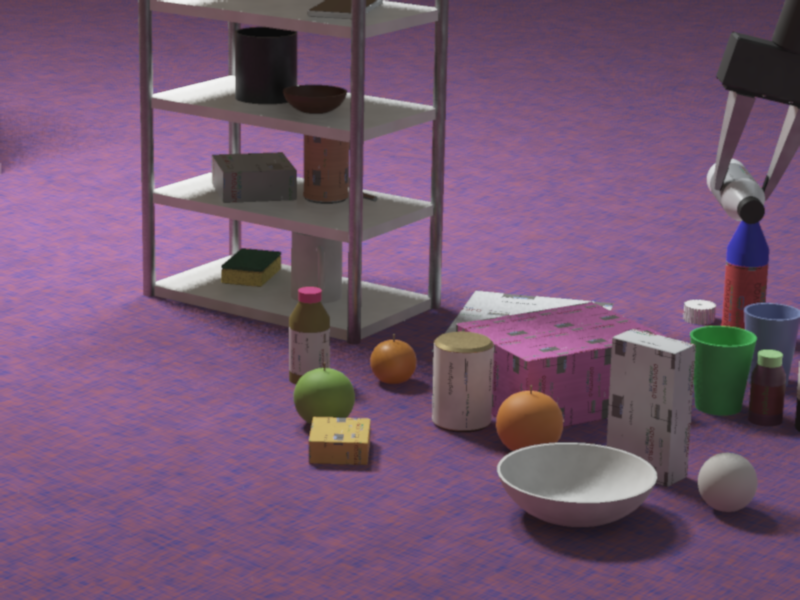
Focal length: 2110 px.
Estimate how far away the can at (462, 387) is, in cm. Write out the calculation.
True span ≈ 12.4 cm
Endpoints: (461, 432), (464, 332)
Apparent span = sqrt((464 - 461)^2 + (432 - 332)^2) = 100 px
Depth = focal length * true span / apparent span = 2110 * 12.4 / 100 = 261.6 cm
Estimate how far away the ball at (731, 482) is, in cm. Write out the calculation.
True span ≈ 6.5 cm
Endpoints: (698, 482), (757, 482)
Apparent span = 757 - 698 = 59 px
Depth = focal length * true span / apparent span = 2110 * 6.5 / 59 = 232.5 cm
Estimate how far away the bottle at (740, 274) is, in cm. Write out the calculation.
True span ≈ 5.8 cm
Endpoints: (725, 273), (767, 276)
Apparent span = sqrt((767 - 725)^2 + (276 - 273)^2) = 42 px
Depth = focal length * true span / apparent span = 2110 * 5.8 / 42 = 291.4 cm
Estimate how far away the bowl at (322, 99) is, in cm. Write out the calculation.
True span ≈ 8.1 cm
Endpoints: (286, 99), (344, 99)
Apparent span = 344 - 286 = 58 px
Depth = focal length * true span / apparent span = 2110 * 8.1 / 58 = 294.7 cm
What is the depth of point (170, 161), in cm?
394.5
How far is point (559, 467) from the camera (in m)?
2.44
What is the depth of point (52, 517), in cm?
233.9
